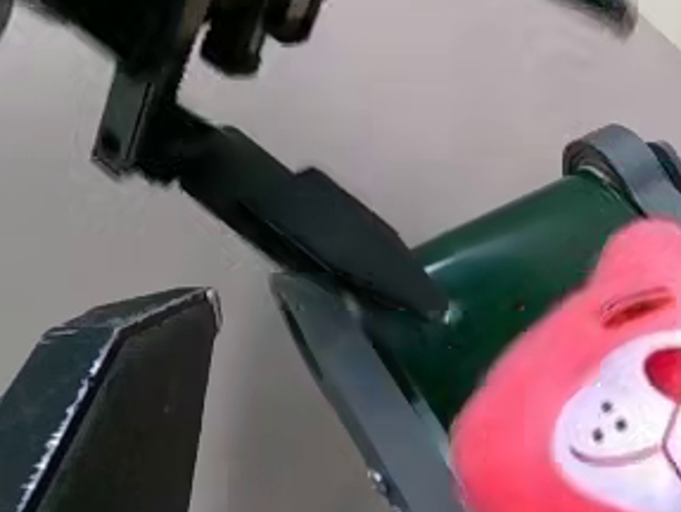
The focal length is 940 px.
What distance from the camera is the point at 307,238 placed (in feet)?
0.696

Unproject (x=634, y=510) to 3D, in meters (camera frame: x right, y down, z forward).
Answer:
(0.055, 0.048, 0.170)

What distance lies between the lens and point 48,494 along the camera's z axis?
0.063 meters

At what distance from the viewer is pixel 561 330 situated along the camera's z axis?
0.206 m

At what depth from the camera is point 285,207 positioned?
213mm

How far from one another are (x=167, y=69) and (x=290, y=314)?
3.41 inches

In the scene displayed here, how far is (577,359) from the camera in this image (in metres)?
0.196

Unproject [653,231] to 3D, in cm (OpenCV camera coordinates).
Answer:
(7.8, -0.6, 22.7)

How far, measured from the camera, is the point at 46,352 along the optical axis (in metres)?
0.077

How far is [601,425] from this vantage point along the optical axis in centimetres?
18.2

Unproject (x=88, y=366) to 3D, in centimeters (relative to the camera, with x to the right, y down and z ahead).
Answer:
(-1.9, 0.9, 7.5)

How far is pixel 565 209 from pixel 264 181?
102 mm

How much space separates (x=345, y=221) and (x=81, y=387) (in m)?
0.148

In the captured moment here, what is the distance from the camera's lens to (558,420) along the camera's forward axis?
187 millimetres

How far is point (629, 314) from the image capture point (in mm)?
198

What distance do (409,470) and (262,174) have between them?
0.253 ft

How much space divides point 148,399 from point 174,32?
0.347ft
